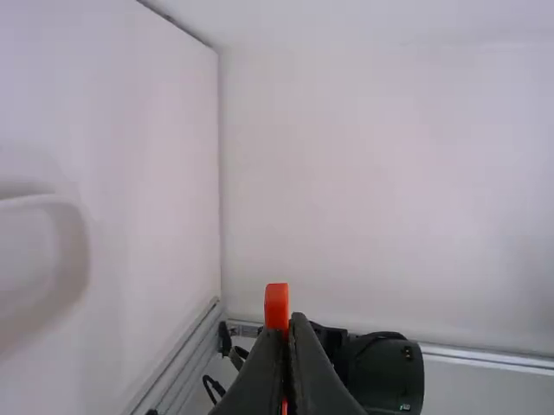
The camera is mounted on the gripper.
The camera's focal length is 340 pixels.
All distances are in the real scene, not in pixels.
The vector from the point at (242,373) to the point at (141,70) has a length of 61.3 centimeters.
The camera sees the point at (297,31) at a depth of 73.7 centimeters.
From the look of it, the point at (518,29) is 71.5 centimeters from the camera.
Of the point at (242,373) and the point at (299,69), the one farther from the camera is the point at (299,69).
The real-world distance between the point at (299,69) and the point at (514,74) is approximately 51.4 centimeters.
Comparing the point at (514,74) and the point at (141,70), the smaller distance from the camera belongs to the point at (141,70).
The distance from the camera to the point at (428,277) comes out to 91.5 centimeters.
